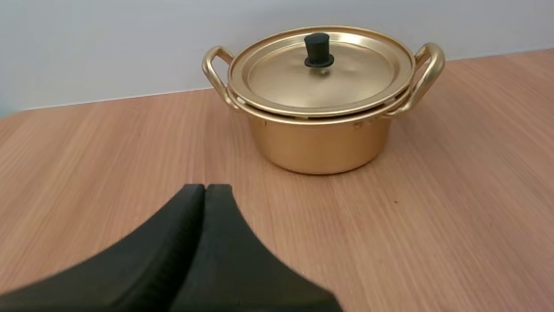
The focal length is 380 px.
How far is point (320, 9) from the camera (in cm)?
45.9
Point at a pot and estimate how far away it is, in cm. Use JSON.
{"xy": [320, 91], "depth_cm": 31.7}
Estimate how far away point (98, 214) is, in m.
0.326
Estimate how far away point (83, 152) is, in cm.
41.2
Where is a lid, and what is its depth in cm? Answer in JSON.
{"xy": [324, 70], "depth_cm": 34.3}
